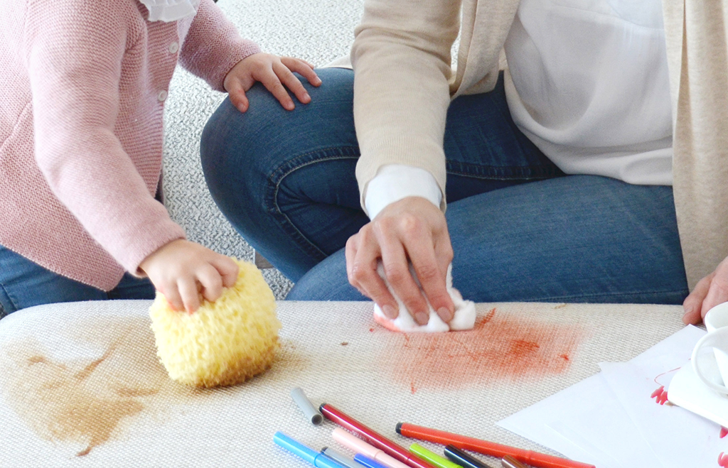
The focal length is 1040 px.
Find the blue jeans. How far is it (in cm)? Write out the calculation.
Pixel: (485, 204)
Endpoints: (205, 156), (681, 254)
Size in the image = √((681 - 205)² + (254 - 156)²) = 486 px
Physical size ≈ 57.3 cm
Distance from the camera = focal length × physical size / size in the image = 1040 × 57.3 / 486 = 122.6 cm
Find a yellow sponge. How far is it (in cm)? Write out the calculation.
Pixel: (219, 334)
Endpoints: (161, 360), (274, 309)
Size in the image = √((274 - 161)² + (360 - 309)²) = 124 px
Physical size ≈ 10.7 cm
Distance from the camera = focal length × physical size / size in the image = 1040 × 10.7 / 124 = 89.7 cm
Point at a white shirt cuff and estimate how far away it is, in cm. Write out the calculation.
Pixel: (399, 187)
Endpoints: (365, 194), (436, 181)
Size in the image = √((436 - 365)² + (194 - 181)²) = 72 px
Physical size ≈ 7.4 cm
Distance from the camera = focal length × physical size / size in the image = 1040 × 7.4 / 72 = 106.9 cm
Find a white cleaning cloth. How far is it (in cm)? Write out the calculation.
Pixel: (434, 319)
Endpoints: (374, 307), (475, 314)
Size in the image = √((475 - 374)² + (314 - 307)²) = 101 px
Physical size ≈ 9.4 cm
Distance from the camera = focal length × physical size / size in the image = 1040 × 9.4 / 101 = 96.8 cm
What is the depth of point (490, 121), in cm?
125.6
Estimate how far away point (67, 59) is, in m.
1.00
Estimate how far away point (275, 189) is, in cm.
123.7
